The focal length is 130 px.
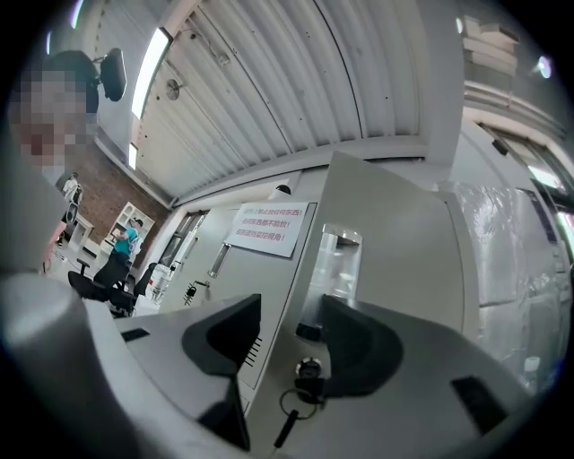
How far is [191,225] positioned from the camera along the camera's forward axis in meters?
2.909

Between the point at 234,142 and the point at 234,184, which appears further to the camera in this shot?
the point at 234,184

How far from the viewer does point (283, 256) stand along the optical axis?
0.938 feet

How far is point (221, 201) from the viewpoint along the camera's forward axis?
7.253ft

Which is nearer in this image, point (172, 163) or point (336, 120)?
point (336, 120)

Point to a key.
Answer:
(307, 376)

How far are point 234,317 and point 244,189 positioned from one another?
1839 millimetres

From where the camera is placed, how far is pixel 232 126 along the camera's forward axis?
126.5 cm

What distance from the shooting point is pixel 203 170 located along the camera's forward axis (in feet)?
6.932

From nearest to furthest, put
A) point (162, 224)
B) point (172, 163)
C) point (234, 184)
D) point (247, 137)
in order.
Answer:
point (247, 137)
point (234, 184)
point (172, 163)
point (162, 224)

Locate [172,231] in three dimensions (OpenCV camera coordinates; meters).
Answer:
(-3.267, 0.070, 3.127)

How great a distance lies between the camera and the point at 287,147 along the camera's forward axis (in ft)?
4.418

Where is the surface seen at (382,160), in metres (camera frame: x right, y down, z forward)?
(0.786, -0.574, 0.930)

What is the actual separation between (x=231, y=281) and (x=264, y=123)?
149.4 centimetres

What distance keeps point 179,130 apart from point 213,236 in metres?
2.201

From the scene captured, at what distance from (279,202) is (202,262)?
1.121 feet

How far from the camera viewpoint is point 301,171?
1321 millimetres

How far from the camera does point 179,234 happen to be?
3.001 metres
